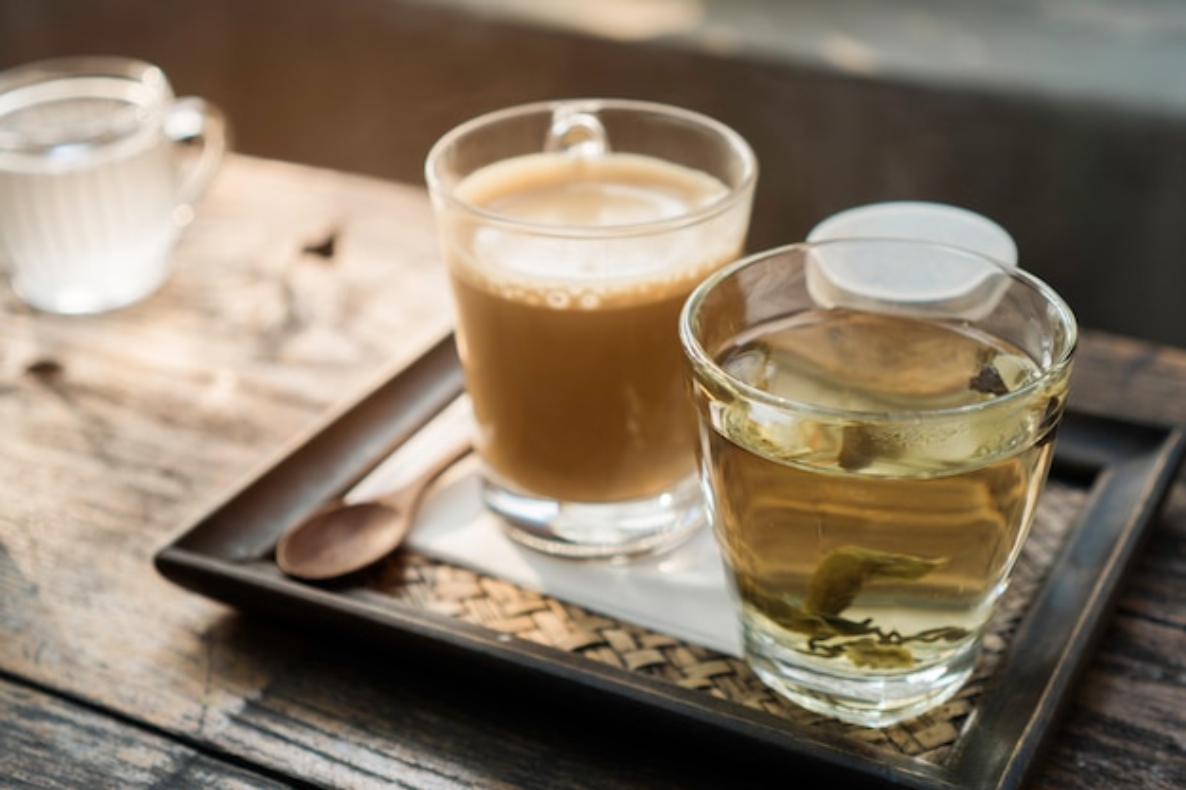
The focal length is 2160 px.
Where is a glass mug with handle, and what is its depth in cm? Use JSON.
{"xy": [586, 307], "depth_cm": 48.4}
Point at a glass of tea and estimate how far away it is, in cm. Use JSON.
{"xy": [874, 459], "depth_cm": 42.1}
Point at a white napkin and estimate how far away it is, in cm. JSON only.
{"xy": [590, 586], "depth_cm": 49.3}
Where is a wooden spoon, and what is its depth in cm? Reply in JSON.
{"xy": [360, 525], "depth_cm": 50.8}
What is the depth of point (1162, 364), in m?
0.584
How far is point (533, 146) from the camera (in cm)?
53.2
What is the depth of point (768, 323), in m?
0.469
